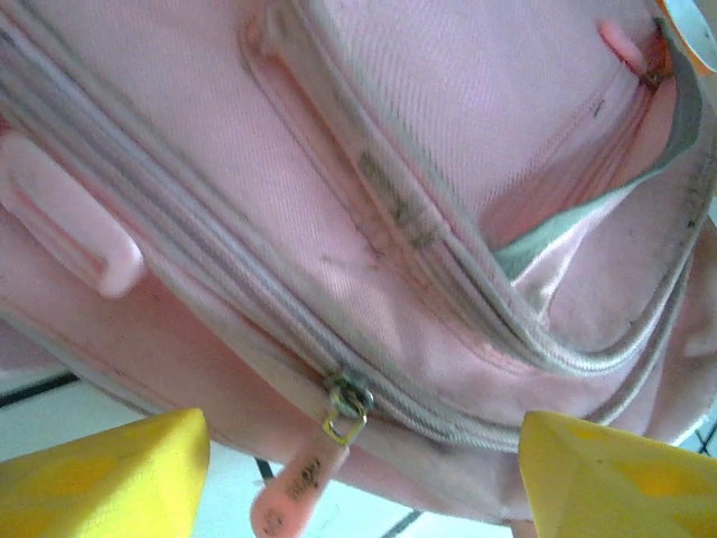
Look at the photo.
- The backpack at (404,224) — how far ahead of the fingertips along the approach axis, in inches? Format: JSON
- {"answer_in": 1.0}
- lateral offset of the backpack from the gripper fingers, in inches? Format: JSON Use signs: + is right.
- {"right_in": 0.4}
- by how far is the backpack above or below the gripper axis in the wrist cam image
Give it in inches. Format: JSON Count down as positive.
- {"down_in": -1.5}
